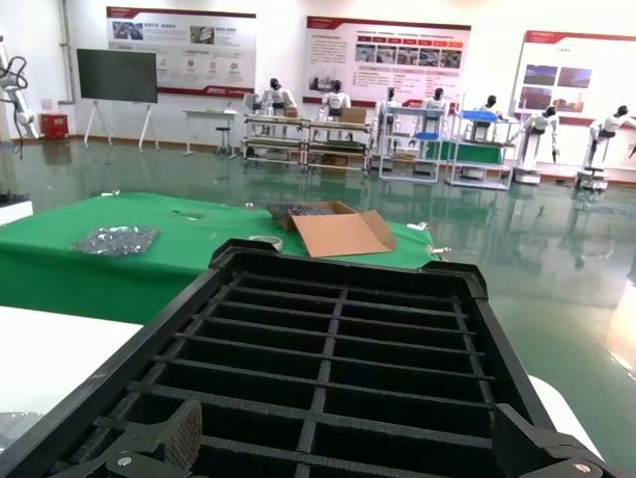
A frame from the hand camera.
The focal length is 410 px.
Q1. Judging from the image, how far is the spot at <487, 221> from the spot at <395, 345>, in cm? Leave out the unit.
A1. 428.9

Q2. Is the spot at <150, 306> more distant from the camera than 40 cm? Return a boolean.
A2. true

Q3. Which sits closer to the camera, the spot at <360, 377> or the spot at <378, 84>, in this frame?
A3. spot at <360, 377>

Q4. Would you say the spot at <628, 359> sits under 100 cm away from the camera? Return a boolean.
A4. false

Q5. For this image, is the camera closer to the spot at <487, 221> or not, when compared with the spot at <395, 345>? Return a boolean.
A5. false

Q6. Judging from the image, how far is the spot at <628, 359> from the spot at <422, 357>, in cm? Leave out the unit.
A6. 240.1

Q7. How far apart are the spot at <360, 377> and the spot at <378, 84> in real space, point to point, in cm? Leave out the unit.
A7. 646.1

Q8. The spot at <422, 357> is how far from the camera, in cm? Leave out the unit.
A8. 39.6

